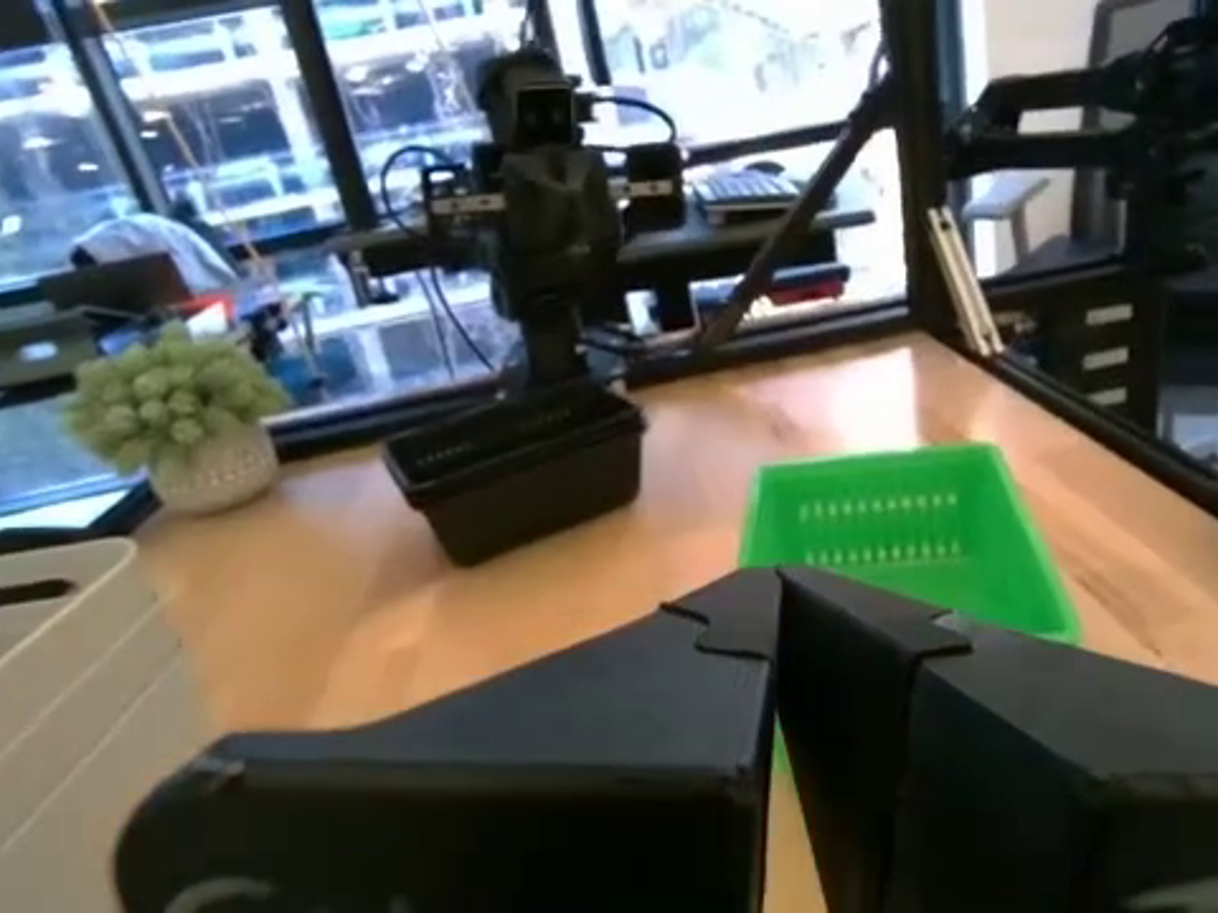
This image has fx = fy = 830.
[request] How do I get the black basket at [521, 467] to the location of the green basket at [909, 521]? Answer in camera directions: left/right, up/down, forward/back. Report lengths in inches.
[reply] 8.4 inches right, 1.0 inches down and 4.1 inches back
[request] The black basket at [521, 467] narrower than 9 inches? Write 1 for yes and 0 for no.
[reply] 1
